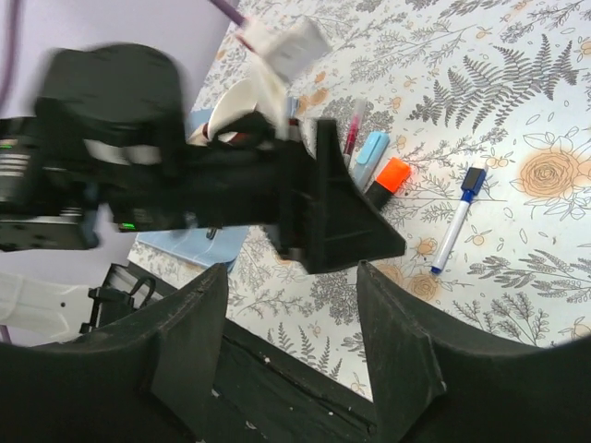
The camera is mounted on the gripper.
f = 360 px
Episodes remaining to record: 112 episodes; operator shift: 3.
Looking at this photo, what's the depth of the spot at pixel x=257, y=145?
about 25.1cm
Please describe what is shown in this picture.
A black robotic gripper is positioned above a table covered with a floral and fern patterned cloth, on which several pens and markers lie.
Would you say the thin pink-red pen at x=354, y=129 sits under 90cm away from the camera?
yes
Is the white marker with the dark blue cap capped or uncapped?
Capped
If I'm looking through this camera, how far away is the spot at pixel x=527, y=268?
about 28.5cm
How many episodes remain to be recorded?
There are 112 episodes remaining to be recorded.
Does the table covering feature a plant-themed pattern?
Yes, it does.
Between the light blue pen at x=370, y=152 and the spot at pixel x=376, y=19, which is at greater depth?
the spot at pixel x=376, y=19
